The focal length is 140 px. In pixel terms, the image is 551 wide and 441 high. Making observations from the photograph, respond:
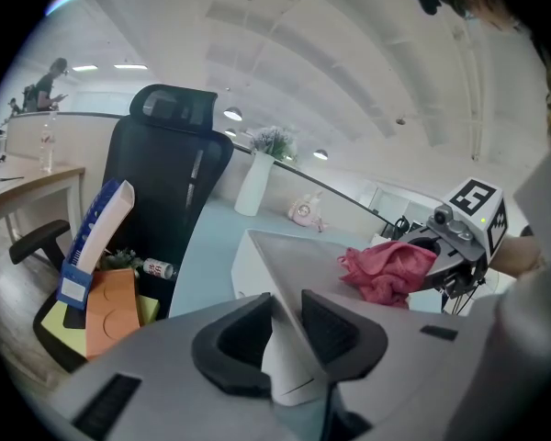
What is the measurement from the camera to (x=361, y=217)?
3.417 feet

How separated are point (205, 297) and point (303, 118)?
4.918m

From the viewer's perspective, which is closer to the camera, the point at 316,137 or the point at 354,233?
the point at 354,233

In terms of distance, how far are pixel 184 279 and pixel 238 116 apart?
13.224ft

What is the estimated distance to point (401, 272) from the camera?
0.101 meters

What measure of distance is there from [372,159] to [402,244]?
14.964ft

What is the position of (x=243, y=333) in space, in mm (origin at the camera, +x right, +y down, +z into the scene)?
(-19, 65, 66)

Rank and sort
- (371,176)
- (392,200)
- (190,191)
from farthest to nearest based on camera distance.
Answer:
(392,200) > (371,176) > (190,191)

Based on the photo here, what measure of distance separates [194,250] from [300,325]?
0.758 feet

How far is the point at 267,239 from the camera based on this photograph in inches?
6.93

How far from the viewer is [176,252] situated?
462 millimetres

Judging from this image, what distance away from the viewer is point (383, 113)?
224.6cm

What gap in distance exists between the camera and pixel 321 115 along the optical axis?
3299 mm

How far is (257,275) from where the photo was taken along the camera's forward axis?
0.422ft

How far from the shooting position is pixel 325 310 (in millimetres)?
74

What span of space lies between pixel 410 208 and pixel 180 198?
542.7cm

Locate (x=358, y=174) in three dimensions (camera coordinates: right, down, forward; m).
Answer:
(2.536, -1.435, 3.714)

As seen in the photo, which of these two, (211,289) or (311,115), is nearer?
(211,289)

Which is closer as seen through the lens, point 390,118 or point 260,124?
point 390,118

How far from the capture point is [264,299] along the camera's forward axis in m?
0.095

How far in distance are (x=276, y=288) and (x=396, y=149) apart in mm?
4619

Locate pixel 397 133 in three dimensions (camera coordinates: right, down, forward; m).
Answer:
(3.199, -2.332, 2.546)

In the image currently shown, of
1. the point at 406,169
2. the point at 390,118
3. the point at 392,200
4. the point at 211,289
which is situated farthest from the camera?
the point at 392,200
